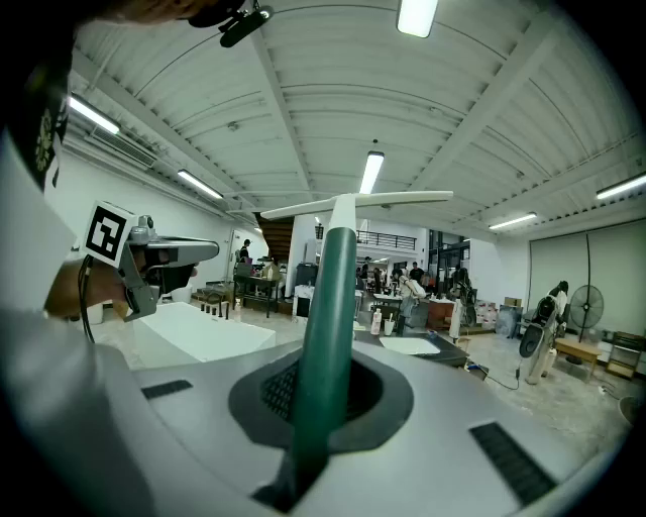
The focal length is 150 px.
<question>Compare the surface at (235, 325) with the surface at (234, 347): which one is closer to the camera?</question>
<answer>the surface at (234, 347)</answer>
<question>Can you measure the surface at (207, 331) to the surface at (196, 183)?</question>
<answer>about 2.66m</answer>
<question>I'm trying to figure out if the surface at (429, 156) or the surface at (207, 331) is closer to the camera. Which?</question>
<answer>the surface at (207, 331)</answer>
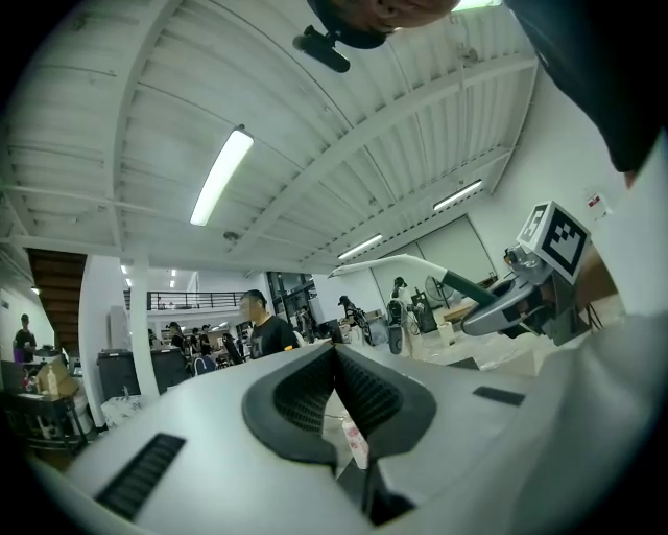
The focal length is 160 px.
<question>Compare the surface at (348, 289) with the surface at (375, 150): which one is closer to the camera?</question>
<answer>the surface at (375, 150)</answer>
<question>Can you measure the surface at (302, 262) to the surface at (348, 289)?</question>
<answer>about 1.72m</answer>
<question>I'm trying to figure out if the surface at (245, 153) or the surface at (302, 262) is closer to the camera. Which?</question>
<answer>the surface at (245, 153)</answer>
